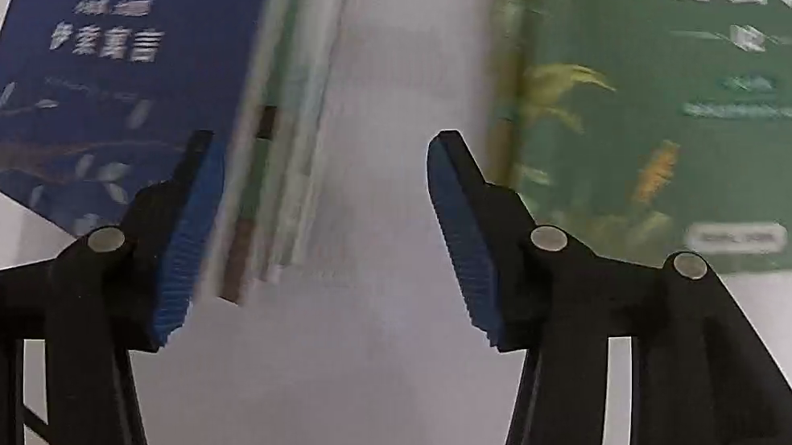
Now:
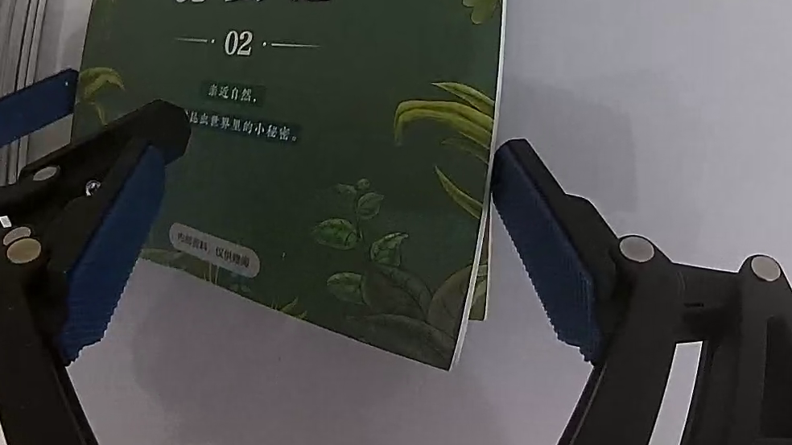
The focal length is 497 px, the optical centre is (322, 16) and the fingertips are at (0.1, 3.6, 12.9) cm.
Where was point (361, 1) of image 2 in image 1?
out of view
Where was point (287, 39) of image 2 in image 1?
[789, 37]
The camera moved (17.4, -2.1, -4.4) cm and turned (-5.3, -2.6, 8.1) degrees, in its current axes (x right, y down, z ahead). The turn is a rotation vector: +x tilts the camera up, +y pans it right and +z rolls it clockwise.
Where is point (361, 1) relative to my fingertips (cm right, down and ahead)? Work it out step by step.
Match in image 1: out of view, so can't triangulate
Depth ≈ 14.0 cm
Right of the camera = (x − centre x) × depth / focal length = (361 − 322) × 14.0 / 497 = 1.1 cm
Down from the camera = (y − centre y) × depth / focal length = (1 − 16) × 14.0 / 497 = -0.4 cm
Offset = (right, down, depth) − fingertips = (1.1, -0.4, 14.0) − (0.1, 3.6, 12.9) = (1.0, -4.0, 1.1) cm
Between the fingers? no
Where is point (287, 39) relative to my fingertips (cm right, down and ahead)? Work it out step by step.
Match in image 1: (789, 37)
Lens distortion: too large to triangulate
Depth ≈ 15.1 cm
Right of the camera = (x − centre x) × depth / focal length = (287 − 322) × 15.1 / 497 = -1.1 cm
Down from the camera = (y − centre y) × depth / focal length = (39 − 16) × 15.1 / 497 = 0.7 cm
Offset = (right, down, depth) − fingertips = (-1.1, 0.7, 15.1) − (0.1, 3.6, 12.9) = (-1.2, -2.9, 2.2) cm
Between the fingers? no
